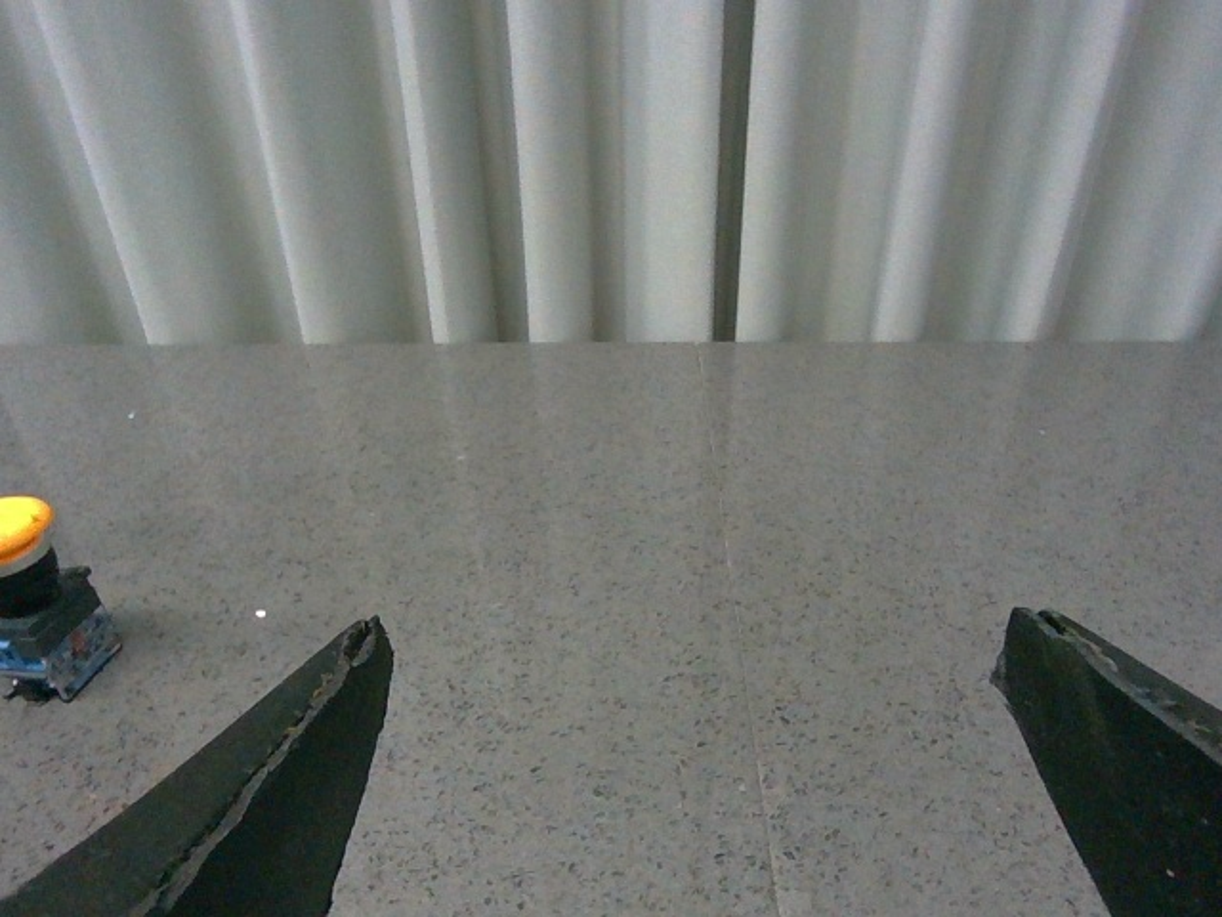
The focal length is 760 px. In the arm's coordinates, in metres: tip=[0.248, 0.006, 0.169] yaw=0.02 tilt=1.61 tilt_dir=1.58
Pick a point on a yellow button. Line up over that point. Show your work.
Yellow button: at (27, 516)
Going straight down, the gripper lands: below the picture
Offset right in the picture ≈ -0.235 m
Offset up in the picture ≈ 0.169 m
Picture right, in the arm's axes = (cos(yaw), sin(yaw)) = (cos(0.02), sin(0.02)) = (1.000, 0.020)
Picture up, in the arm's axes = (-sin(yaw), cos(yaw)) = (-0.020, 1.000)
Move = offset right × picture right + offset up × picture up = -0.235 × (1.000, 0.020) + 0.169 × (-0.020, 1.000) = (-0.238, 0.164) m
Goal = tip + move = (0.248, 0.006) + (-0.238, 0.164) = (0.010, 0.170) m
Distance to move = √((-0.238)² + 0.164²) = 0.289 m
Lined up to begin with (within 0.02 m)? 0.289 ≥ 0.02, so no
